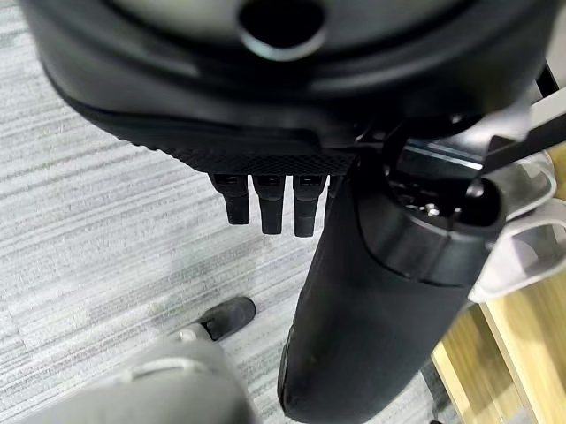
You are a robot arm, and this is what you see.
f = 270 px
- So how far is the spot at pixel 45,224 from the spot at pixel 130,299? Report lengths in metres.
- 0.193 m.
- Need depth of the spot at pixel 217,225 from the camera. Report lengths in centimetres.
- 53.0 cm.
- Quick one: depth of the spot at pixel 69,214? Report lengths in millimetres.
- 471 mm.
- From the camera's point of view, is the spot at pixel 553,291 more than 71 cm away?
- No.
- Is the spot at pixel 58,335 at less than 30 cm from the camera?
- No.
